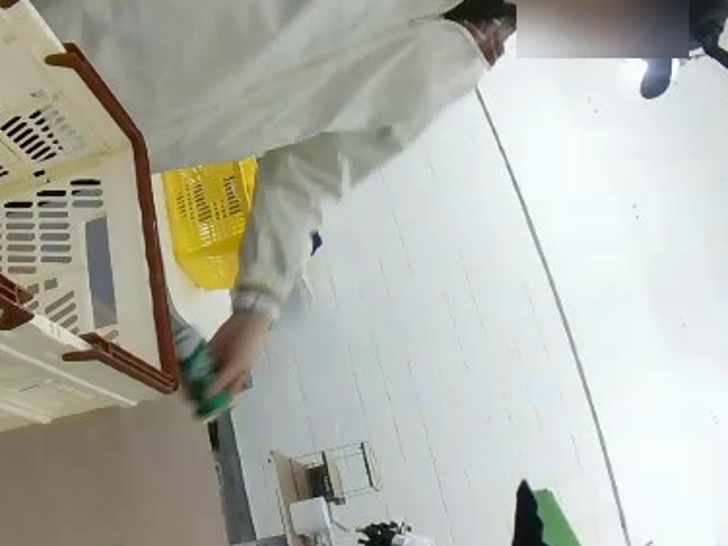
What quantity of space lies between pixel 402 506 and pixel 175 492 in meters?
3.722

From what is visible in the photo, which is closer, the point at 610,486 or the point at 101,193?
the point at 101,193

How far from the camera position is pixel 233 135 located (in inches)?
37.31

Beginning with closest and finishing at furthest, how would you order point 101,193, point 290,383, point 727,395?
point 101,193, point 727,395, point 290,383

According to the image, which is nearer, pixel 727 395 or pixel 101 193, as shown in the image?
pixel 101 193

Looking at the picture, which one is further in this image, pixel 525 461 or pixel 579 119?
pixel 579 119

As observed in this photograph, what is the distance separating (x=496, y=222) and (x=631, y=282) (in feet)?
3.394

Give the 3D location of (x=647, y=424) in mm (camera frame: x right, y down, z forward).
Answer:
(1878, 937, 4298)

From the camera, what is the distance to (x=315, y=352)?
4928mm

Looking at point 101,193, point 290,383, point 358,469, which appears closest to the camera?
point 101,193

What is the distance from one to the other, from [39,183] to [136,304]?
0.174 metres

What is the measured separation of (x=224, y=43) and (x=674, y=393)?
4239 millimetres

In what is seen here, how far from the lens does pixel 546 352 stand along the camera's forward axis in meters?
4.597

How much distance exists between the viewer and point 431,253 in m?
4.958

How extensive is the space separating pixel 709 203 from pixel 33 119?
4.847m

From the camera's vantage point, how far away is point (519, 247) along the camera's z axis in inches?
190.22

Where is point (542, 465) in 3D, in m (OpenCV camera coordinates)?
(1.202, 1.235, 4.436)

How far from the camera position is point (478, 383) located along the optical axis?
4.647m

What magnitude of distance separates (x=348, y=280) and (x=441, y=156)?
3.764ft

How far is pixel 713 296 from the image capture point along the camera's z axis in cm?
436.8

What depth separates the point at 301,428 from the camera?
4.775m

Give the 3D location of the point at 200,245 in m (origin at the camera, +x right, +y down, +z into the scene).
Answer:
(-0.342, -0.061, 1.459)

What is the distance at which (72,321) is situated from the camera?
0.568 meters
